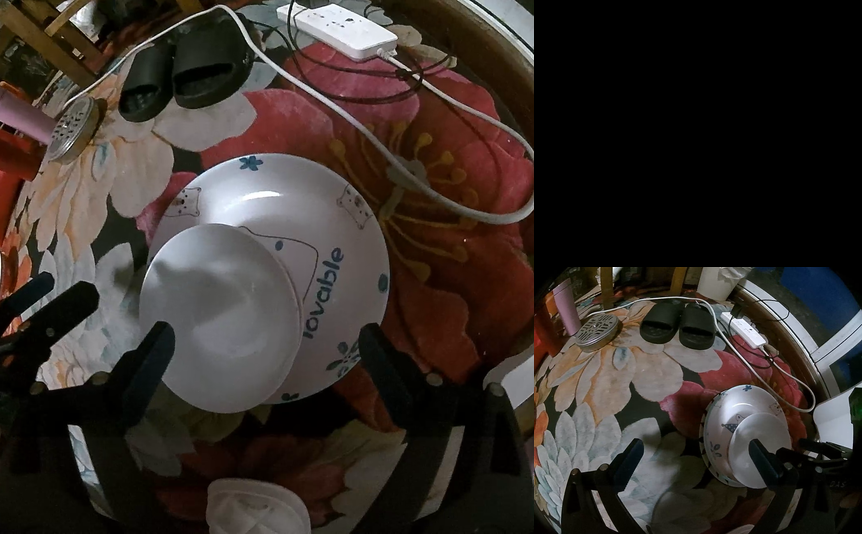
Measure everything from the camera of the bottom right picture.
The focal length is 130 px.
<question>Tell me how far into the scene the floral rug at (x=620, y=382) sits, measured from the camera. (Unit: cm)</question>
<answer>Around 22.0 cm.</answer>
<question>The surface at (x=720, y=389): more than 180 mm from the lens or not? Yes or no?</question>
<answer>Yes.</answer>
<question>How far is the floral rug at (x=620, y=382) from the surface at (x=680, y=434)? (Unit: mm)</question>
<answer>Around 163 mm.</answer>
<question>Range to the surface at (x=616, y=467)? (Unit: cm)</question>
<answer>Around 6.4 cm.</answer>
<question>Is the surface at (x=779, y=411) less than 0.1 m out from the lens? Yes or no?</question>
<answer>No.</answer>
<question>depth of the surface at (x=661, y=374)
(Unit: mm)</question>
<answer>Around 251 mm.</answer>
